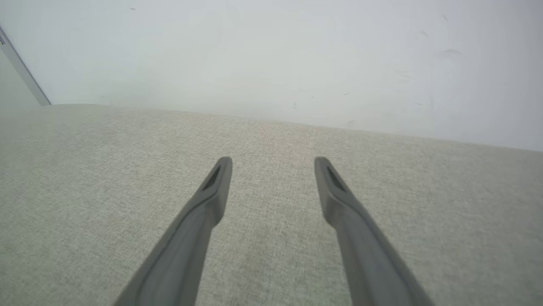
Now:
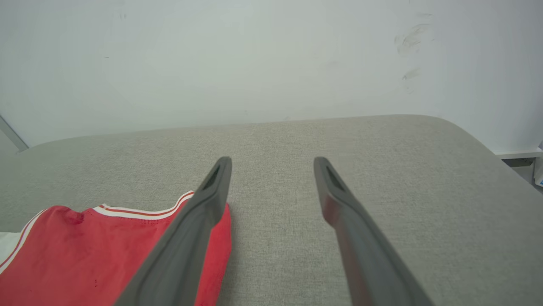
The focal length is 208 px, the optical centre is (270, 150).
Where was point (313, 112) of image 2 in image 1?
[392, 121]
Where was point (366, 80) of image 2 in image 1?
[492, 87]
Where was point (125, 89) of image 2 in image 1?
[152, 52]
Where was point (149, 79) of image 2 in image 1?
[180, 43]
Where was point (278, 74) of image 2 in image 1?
[355, 57]
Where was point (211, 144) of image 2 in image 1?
[243, 152]
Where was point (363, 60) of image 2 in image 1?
[498, 55]
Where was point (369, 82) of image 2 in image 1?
[496, 91]
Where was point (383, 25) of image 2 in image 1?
out of view
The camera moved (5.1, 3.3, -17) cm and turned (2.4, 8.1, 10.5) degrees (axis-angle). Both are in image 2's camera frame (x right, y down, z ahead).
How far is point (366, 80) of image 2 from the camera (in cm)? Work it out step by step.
Same point in image 1: (492, 87)
Lens distortion: too large to triangulate
Estimated depth ≈ 58.0 cm
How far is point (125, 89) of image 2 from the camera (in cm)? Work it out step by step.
Same point in image 1: (152, 52)
Lens distortion: small
Corrected for the turn = (152, 52) rotated by (-2.4, -8.1, -10.5) degrees = (95, 81)
Disparity in x = 95 − 125 = -30 px
Pixels from centre = 95 − 270 = -175 px
Depth = (focal length × move right − pixels from centre × move ahead) ÷ disparity = (208 × 5.1 − (-175) × (-17)) ÷ (-30) = (1060.8 − 2975) ÷ (-30) = -1914.2 ÷ (-30) = 63.8 cm
